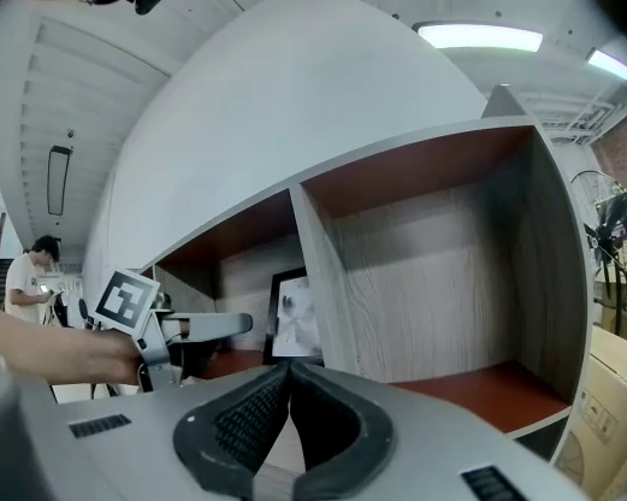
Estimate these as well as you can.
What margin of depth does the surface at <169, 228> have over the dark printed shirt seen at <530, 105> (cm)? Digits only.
No dark printed shirt in view
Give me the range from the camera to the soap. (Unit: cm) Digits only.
Can't see any soap
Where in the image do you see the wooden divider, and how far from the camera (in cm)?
<315, 280>, 15.5 cm
